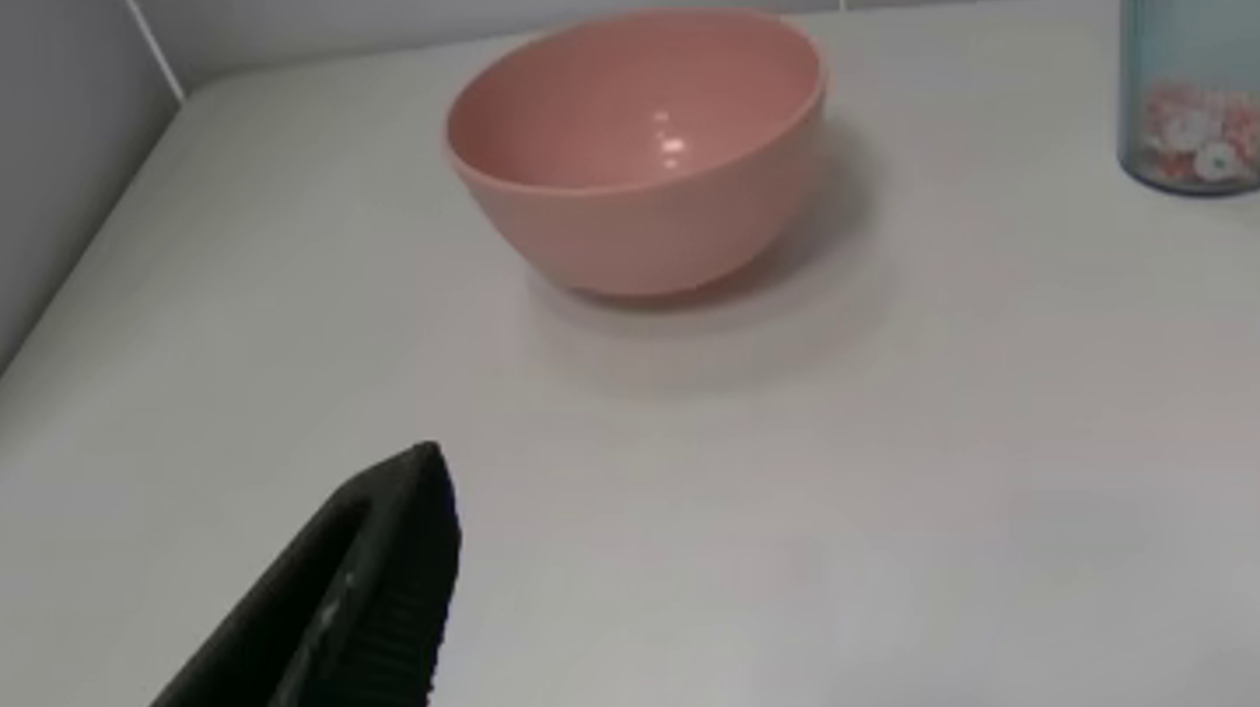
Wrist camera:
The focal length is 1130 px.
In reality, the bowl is 143 mm wide.
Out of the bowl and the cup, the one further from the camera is the bowl.
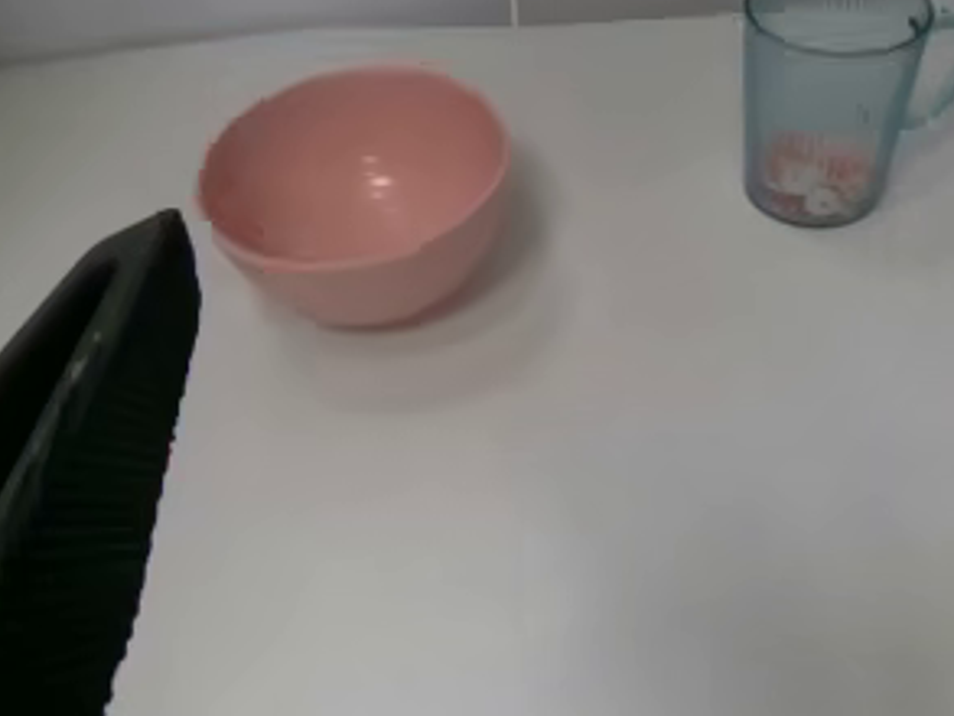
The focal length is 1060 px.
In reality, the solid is 56 mm wide.
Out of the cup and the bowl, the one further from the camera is the bowl.
